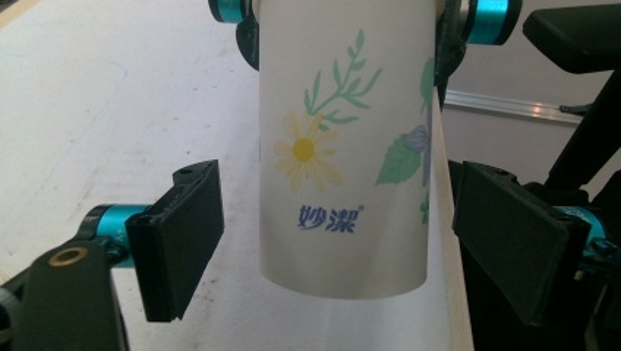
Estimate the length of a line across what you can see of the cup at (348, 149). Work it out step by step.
True span: about 4.7 cm
Opposite edges: (259, 149), (429, 149)
Apparent span = 429 - 259 = 170 px
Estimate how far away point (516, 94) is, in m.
1.130
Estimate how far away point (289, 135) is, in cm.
8.2
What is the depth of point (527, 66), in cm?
120.4
